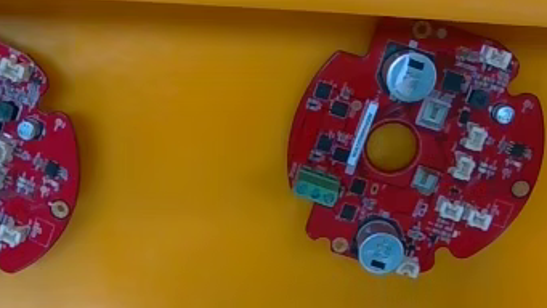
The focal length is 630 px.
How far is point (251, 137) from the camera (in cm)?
23.4
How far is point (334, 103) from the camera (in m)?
0.225
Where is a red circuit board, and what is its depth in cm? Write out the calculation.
Location: (454, 196)
Opposite edges: (298, 110), (534, 182)
Size in the image = sqrt((534 - 298)^2 + (182 - 110)^2) = 247 px
Physical size ≈ 9.0 cm
Depth = focal length * physical size / size in the image = 630 * 9.0 / 247 = 23.0 cm
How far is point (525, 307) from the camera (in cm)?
26.8
